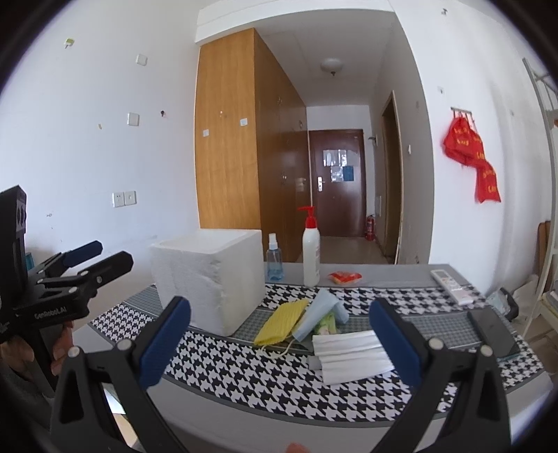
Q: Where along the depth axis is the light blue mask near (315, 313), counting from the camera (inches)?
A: ~12.2 inches.
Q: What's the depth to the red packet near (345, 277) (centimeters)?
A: ~50.7 centimeters.
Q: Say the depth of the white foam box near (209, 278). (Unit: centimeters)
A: ~31.4 centimeters.
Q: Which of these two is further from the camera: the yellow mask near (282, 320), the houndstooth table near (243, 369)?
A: The yellow mask.
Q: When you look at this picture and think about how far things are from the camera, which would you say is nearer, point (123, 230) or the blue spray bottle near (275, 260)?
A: The blue spray bottle near (275, 260).
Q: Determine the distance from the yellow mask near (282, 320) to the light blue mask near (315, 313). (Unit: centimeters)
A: ~6.2 centimeters.
